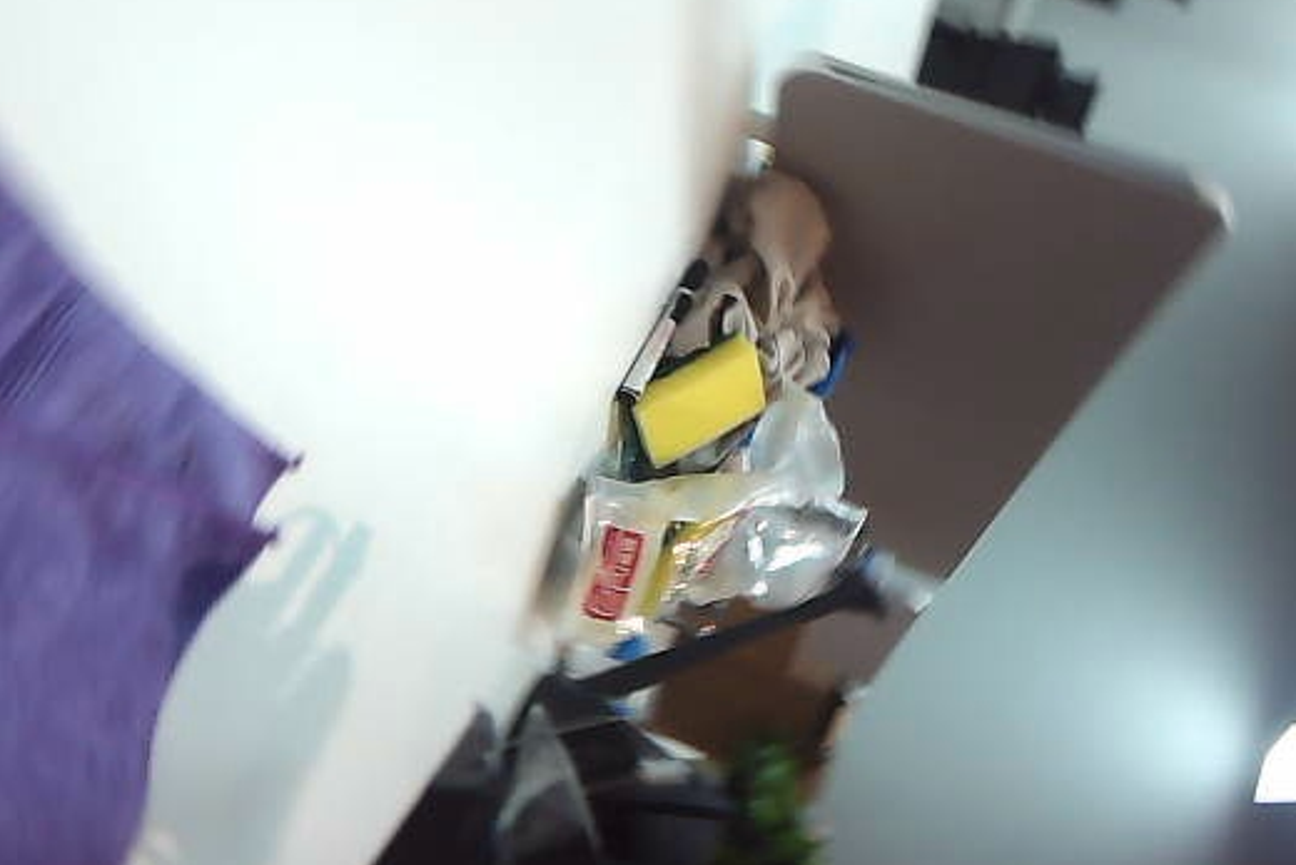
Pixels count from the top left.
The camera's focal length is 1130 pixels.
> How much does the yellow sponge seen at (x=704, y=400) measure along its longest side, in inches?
My estimate is 4 inches.
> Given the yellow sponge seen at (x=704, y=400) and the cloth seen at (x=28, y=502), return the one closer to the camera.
Should be the cloth.
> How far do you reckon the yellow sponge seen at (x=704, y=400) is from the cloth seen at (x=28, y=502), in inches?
Just about 24 inches.
